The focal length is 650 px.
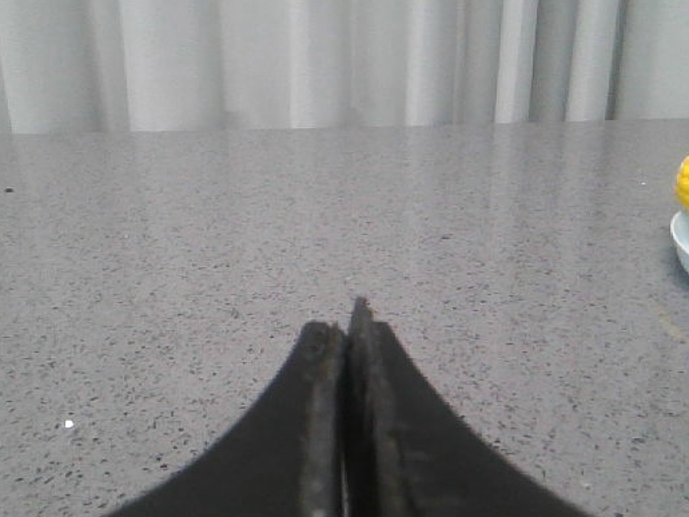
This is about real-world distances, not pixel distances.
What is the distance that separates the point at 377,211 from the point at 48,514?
1.006 feet

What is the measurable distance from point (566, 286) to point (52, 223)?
0.350 metres

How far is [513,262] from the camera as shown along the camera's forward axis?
1.292ft

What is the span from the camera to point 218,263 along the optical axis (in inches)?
15.76

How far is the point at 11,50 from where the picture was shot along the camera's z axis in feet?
2.278

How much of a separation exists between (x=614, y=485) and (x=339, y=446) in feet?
0.593

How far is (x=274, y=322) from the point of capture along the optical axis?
1.093ft

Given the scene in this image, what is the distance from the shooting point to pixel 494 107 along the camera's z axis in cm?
75.6

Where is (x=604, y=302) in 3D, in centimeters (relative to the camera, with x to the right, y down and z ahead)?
(13.6, 2.3, 34.6)

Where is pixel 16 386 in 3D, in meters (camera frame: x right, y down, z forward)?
(-0.141, 0.055, 0.289)

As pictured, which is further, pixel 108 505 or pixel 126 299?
pixel 126 299

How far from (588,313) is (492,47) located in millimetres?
480

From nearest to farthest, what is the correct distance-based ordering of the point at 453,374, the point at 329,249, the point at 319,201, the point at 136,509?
the point at 136,509 → the point at 453,374 → the point at 329,249 → the point at 319,201

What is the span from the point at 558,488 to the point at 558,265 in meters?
0.185

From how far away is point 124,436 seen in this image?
0.257m

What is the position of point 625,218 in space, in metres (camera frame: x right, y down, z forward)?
(0.196, -0.028, 0.457)

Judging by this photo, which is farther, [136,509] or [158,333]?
[158,333]

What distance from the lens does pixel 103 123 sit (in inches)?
29.82

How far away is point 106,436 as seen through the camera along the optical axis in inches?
10.13

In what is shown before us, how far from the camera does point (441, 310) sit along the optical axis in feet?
1.119

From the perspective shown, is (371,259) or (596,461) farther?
(371,259)

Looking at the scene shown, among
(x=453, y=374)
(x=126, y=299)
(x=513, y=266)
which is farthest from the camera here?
(x=513, y=266)

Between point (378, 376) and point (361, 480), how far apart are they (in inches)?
0.55
